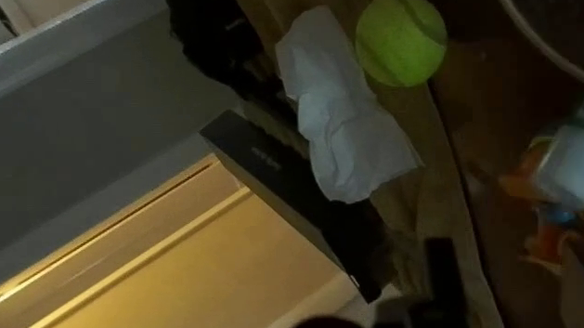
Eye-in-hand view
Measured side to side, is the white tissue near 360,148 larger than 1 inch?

Yes.

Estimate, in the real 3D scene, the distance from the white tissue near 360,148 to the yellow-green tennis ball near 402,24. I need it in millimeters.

189

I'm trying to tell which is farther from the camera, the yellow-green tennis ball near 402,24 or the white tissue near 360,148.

white tissue

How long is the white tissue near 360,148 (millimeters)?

158

